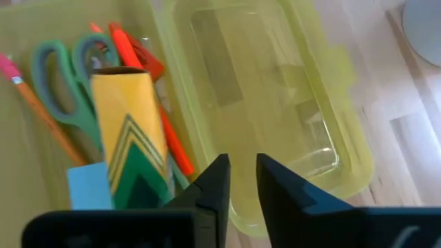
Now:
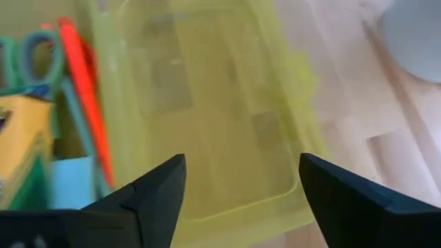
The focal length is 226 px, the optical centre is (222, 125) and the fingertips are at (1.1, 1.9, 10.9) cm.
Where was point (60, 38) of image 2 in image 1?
[113, 41]
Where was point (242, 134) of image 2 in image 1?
[287, 121]
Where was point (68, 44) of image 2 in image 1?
[121, 47]
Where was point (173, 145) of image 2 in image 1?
[232, 134]
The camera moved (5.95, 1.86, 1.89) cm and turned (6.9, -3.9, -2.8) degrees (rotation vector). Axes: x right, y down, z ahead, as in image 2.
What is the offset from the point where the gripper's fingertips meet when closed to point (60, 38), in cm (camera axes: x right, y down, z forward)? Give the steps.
Same point in image 1: (113, 41)
Lens distortion: small
With the camera's turn undone = (113, 41) rotated by (-6.9, 3.9, 2.8) degrees = (138, 68)
Shift in x = 138 - 60 = 78 px
Pixels from centre = 138 - 222 = -84 px
Depth = (focal length * move right - pixels from centre * move ahead) / shift = (226 * 5.95 - (-84) * 1.89) / 78 = (1344.7 - (-158.76)) / 78 = 1503.46 / 78 = 19.3 cm
Right of the camera: about -14.1 cm
Down from the camera: about -7.5 cm
Offset = (right, down, depth) - fingertips = (-14.1, -7.5, 19.3) - (1.1, 1.9, 10.9) = (-15.2, -9.4, 8.4) cm
Is that point where the fingertips would close? no
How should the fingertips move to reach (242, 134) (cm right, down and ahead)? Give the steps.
Same point in image 1: (287, 121)
Lens distortion: small
With the camera's turn undone = (287, 121) rotated by (-6.9, 3.9, 2.8) degrees = (304, 152)
Shift in x = 304 - 242 = 62 px
Pixels from centre = 304 - 222 = 82 px
Depth = (focal length * move right - pixels from centre * move ahead) / shift = (226 * 5.95 - 82 * 1.89) / 62 = (1344.7 - 154.98) / 62 = 1189.72 / 62 = 19.2 cm
Right of the camera = (x - centre x) * depth / focal length = (242 - 222) * 19.2 / 226 = 1.7 cm
Down from the camera = (y - centre y) * depth / focal length = (134 - 125) * 19.2 / 226 = 0.8 cm
Offset = (right, down, depth) - fingertips = (1.7, 0.8, 19.2) - (1.1, 1.9, 10.9) = (0.6, -1.1, 8.3) cm
Is that point where the fingertips would close? no
